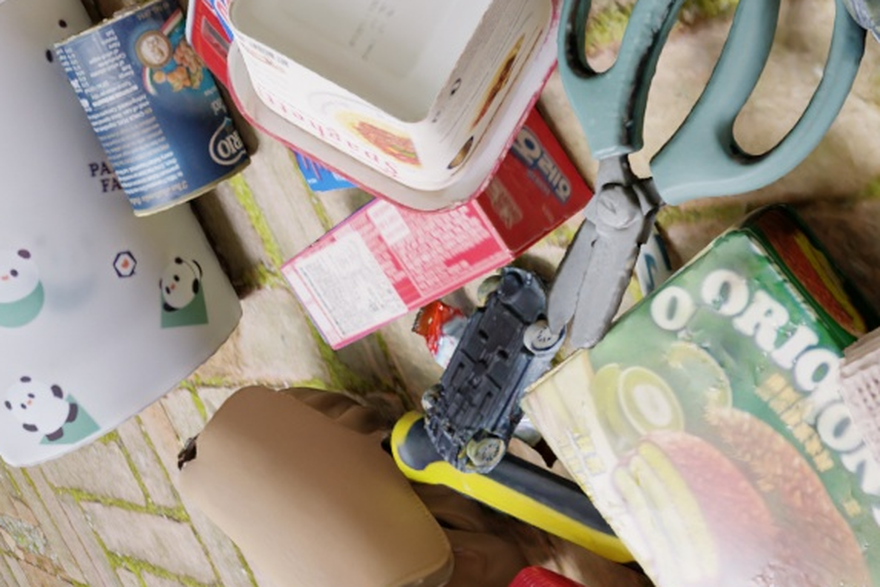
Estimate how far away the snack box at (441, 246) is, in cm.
67.8
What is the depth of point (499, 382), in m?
0.659
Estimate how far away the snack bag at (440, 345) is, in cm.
72.0
